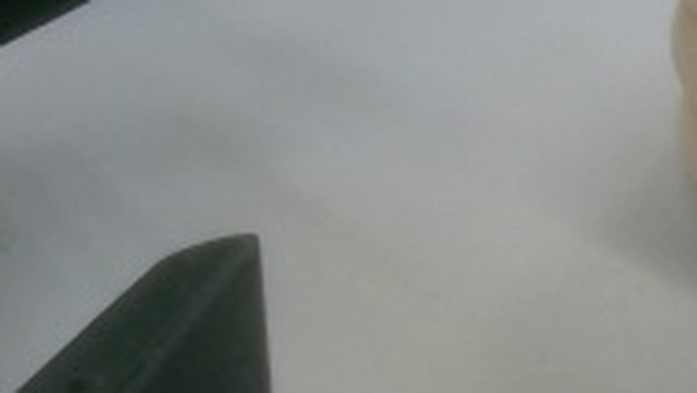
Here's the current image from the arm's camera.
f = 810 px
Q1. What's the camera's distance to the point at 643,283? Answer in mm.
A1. 235 mm

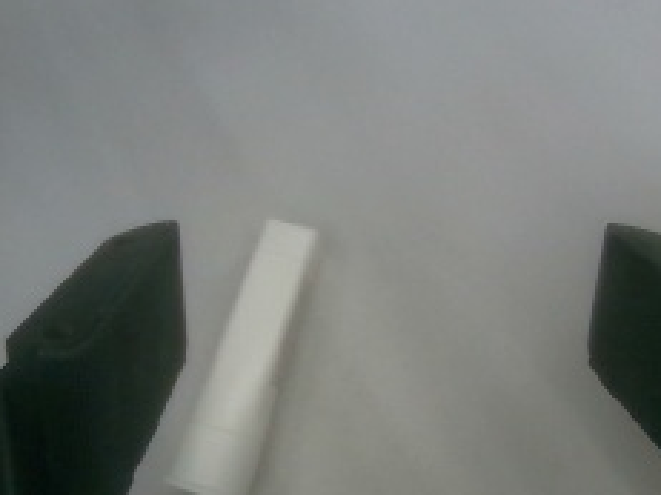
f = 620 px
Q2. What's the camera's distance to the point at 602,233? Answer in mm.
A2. 229 mm

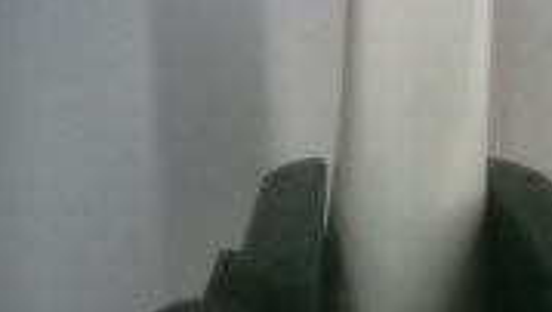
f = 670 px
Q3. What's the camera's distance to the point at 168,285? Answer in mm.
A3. 161 mm

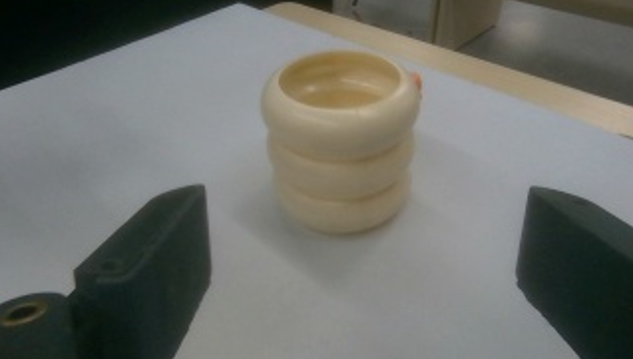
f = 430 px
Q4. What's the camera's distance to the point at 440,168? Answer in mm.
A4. 361 mm

